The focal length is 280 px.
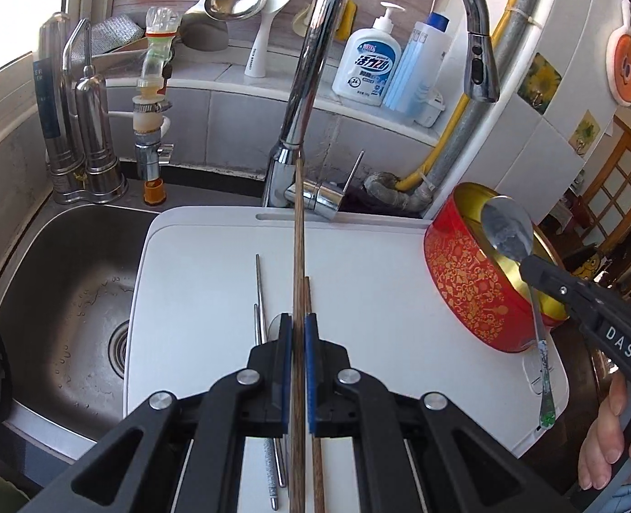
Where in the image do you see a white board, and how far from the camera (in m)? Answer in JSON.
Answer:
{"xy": [219, 274], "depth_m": 0.266}

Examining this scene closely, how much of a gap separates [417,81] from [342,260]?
310mm

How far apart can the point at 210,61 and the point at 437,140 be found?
436 millimetres

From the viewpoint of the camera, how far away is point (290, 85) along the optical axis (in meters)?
0.390

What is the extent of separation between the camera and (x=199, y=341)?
21.6 cm

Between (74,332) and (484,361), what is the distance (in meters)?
0.611

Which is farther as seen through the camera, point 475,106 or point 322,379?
point 475,106

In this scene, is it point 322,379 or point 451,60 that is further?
point 451,60

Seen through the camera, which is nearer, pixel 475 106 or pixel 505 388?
pixel 505 388

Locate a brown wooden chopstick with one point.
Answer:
[299,239]

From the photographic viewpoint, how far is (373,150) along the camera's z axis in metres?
0.437

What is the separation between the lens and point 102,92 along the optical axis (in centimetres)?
22.9

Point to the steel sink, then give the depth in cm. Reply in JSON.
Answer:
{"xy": [72, 274], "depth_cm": 34.1}

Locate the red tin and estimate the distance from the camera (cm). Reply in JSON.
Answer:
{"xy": [469, 283], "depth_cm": 29.2}

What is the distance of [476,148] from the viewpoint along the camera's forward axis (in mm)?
366

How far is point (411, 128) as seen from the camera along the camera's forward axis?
41.7cm

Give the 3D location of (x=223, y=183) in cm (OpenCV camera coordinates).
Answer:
(-15.1, -12.1, 43.0)

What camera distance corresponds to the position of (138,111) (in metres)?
0.174

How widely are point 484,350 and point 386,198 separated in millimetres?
293

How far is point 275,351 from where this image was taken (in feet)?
0.295

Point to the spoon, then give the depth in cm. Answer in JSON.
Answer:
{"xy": [505, 234], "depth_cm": 16.1}

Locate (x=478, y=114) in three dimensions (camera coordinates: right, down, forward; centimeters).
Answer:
(25.3, -21.3, 33.3)
